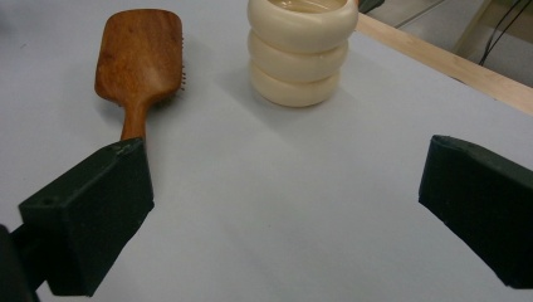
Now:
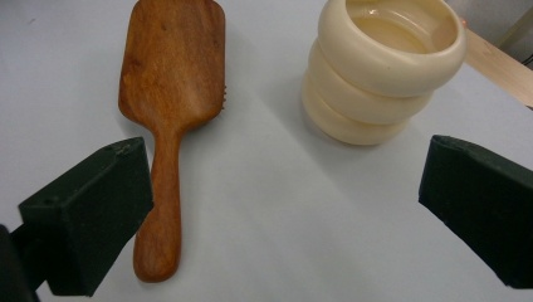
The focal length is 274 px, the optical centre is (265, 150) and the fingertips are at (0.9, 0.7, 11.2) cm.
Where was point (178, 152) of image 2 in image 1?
[145, 119]
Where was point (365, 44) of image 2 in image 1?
[282, 14]
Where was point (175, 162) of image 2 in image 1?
[142, 124]
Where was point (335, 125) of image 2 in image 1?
[277, 91]
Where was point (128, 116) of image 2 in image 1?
[103, 95]
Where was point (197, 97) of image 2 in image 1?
[159, 76]
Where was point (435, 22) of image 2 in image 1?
[335, 2]
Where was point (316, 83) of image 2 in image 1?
[256, 61]
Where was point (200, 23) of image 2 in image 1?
[160, 26]
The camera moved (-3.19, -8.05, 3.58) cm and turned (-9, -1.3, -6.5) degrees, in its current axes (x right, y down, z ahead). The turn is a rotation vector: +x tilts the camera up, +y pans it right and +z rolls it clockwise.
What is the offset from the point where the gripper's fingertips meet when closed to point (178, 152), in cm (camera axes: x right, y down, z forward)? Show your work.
In image 1: (145, 119)
Lens distortion: small
Corrected for the turn = (145, 119) rotated by (9, 1.3, 6.5) degrees = (155, 61)
Disparity in y = 61 - 152 = -91 px
Pixels from centre = 61 - 150 = -89 px
Depth = (focal length * move down - pixels from centre * move ahead) / disparity = (274 * (-8.05) - (-89) * 3.58) / (-91) = (-2205.7 - (-318.62)) / (-91) = -1887.08 / (-91) = 20.7 cm
Right of the camera = (x - centre x) * depth / focal length = (178 - 265) * 20.7 / 274 = -6.6 cm
Down from the camera = (y - centre y) * depth / focal length = (152 - 150) * 20.7 / 274 = 0.2 cm
From the fingertips = (right, down, depth) - fingertips = (-6.6, 0.2, 20.7) - (0.9, 0.7, 11.2) = (-7.5, -0.5, 9.5) cm
Is that point where the fingertips would close? no
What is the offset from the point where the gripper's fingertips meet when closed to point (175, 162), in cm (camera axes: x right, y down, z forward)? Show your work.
In image 1: (142, 124)
Lens distortion: small
Corrected for the turn = (142, 124) rotated by (9, 1.3, 6.5) degrees = (152, 66)
Disparity in y = 66 - 162 = -96 px
Pixels from centre = 66 - 150 = -84 px
Depth = (focal length * move down - pixels from centre * move ahead) / disparity = (274 * (-8.05) - (-84) * 3.58) / (-96) = (-2205.7 - (-300.72)) / (-96) = -1904.98 / (-96) = 19.8 cm
Right of the camera = (x - centre x) * depth / focal length = (175 - 265) * 19.8 / 274 = -6.5 cm
Down from the camera = (y - centre y) * depth / focal length = (162 - 150) * 19.8 / 274 = 0.9 cm
From the fingertips = (right, down, depth) - fingertips = (-6.5, 0.9, 19.8) - (0.9, 0.7, 11.2) = (-7.4, 0.2, 8.6) cm
Is that point where the fingertips would close? no
